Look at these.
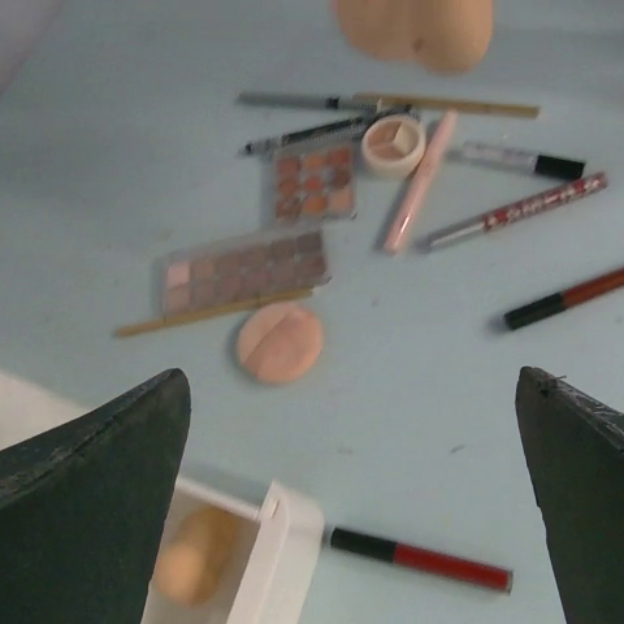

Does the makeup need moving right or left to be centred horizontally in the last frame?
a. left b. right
a. left
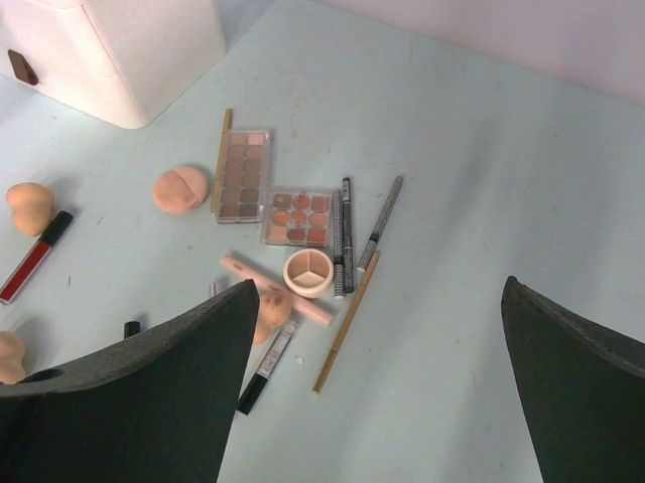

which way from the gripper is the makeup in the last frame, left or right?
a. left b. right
a. left
